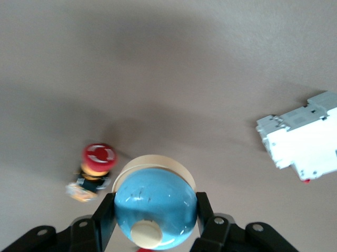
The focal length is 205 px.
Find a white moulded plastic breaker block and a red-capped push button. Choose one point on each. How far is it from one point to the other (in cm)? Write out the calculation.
White moulded plastic breaker block: at (302, 136), depth ≈ 18.4 cm
Red-capped push button: at (94, 165), depth ≈ 22.6 cm
Difference in the image plane ≈ 20.8 cm
Depth difference = 22.6 − 18.4 = 4.2 cm
Total distance = √(difference in the image plane² + depth difference²) = √(20.8² + 4.2²) = 21.2 cm
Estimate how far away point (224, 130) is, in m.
0.226
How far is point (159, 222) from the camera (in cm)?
12.1
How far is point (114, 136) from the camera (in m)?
0.246
